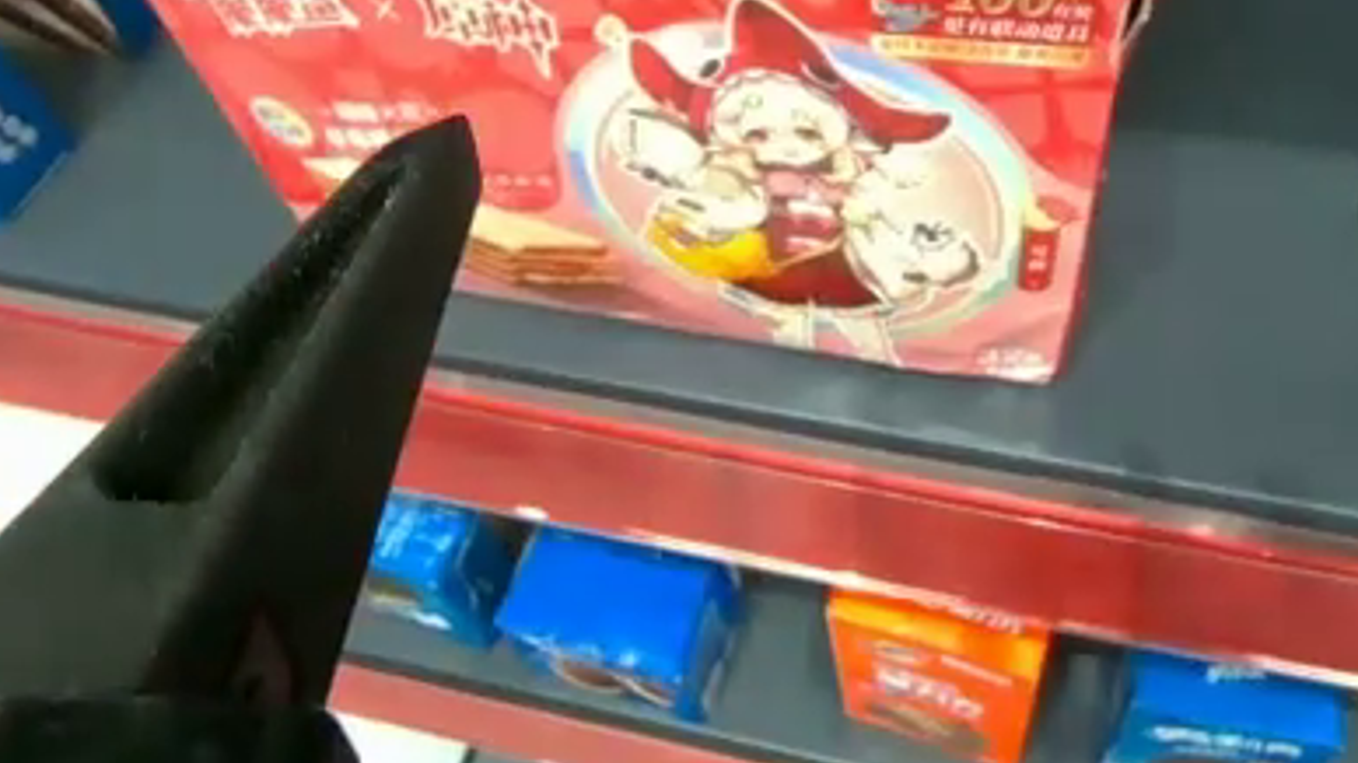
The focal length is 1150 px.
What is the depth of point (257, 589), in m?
0.081
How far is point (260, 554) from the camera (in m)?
0.081
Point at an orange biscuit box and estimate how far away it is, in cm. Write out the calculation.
Pixel: (943, 663)
Endpoints: (835, 649), (1035, 699)
Apparent size = √((1035 - 835)² + (699 - 649)²) = 206 px
True size ≈ 10.0 cm
Distance from the camera = focal length · true size / apparent size = 1150 · 10.0 / 206 = 55.8 cm
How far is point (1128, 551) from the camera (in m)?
0.301
